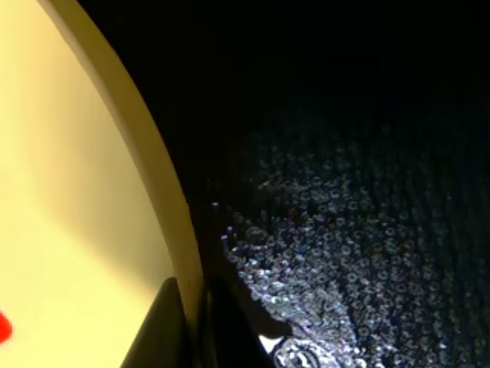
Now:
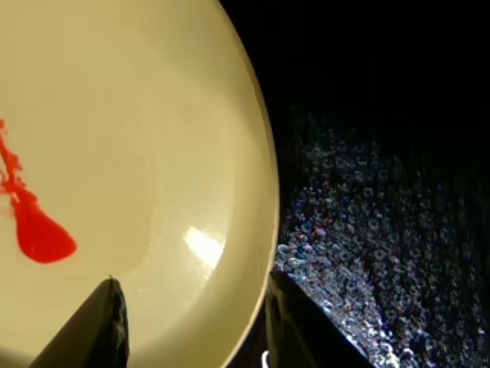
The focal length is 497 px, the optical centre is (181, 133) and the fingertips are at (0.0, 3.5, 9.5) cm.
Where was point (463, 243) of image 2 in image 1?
[423, 266]
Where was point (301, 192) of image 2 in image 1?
[282, 222]
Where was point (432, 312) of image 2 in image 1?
[399, 329]
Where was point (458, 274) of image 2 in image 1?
[420, 294]
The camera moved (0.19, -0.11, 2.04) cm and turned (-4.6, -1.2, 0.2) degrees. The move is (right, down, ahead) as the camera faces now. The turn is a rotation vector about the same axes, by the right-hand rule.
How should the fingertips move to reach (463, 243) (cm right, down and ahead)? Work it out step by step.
Match in image 1: (423, 266)
Lens distortion: small
Corrected for the turn = (423, 266) rotated by (4.6, 1.2, -0.2) degrees = (432, 224)
Disparity in x = 432 - 463 = -31 px
Pixels from centre = 432 - 181 = 251 px
Depth = (focal length * move right - pixels from centre * move ahead) / disparity = (497 * 0.19 - 251 * 2.04) / (-31) = (94.43 - 512.04) / (-31) = -417.61 / (-31) = 13.5 cm
Right of the camera = (x - centre x) * depth / focal length = (463 - 181) * 13.5 / 497 = 7.7 cm
Down from the camera = (y - centre y) * depth / focal length = (243 - 133) * 13.5 / 497 = 3.0 cm
Offset = (right, down, depth) - fingertips = (7.7, 3.0, 13.5) - (0.0, 3.5, 9.5) = (7.7, -0.5, 4.0) cm
Would the fingertips close on that exact spot? no
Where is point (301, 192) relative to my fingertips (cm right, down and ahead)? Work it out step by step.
Match in image 1: (282, 222)
Lens distortion: small
Corrected for the turn = (282, 222) rotated by (4.6, 1.2, -0.2) degrees = (292, 181)
Disparity in y = 181 - 192 = -11 px
Pixels from centre = 181 - 133 = 48 px
Depth = (focal length * move down - pixels from centre * move ahead) / disparity = (497 * (-0.11) - 48 * 2.04) / (-11) = (-54.67 - 97.92) / (-11) = -152.59 / (-11) = 13.9 cm
Right of the camera = (x - centre x) * depth / focal length = (301 - 181) * 13.9 / 497 = 3.4 cm
Down from the camera = (y - centre y) * depth / focal length = (192 - 133) * 13.9 / 497 = 1.7 cm
Offset = (right, down, depth) - fingertips = (3.4, 1.7, 13.9) - (0.0, 3.5, 9.5) = (3.4, -1.8, 4.4) cm
Would the fingertips close on that exact spot? no
